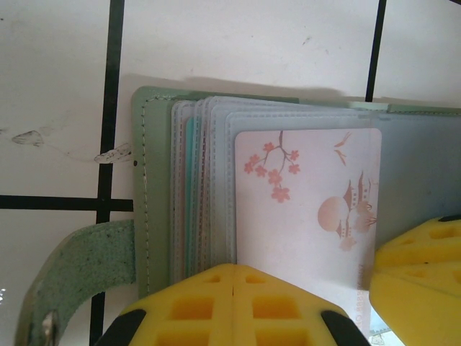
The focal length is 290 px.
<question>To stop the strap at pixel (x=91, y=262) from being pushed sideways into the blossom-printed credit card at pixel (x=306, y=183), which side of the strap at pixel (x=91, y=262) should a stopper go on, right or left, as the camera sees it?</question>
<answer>Right.</answer>
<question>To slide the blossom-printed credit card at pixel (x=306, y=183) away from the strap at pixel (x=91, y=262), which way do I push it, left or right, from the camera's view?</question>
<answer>Right.</answer>
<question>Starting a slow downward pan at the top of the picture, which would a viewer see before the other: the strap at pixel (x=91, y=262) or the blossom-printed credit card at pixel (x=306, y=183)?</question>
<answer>The blossom-printed credit card.</answer>
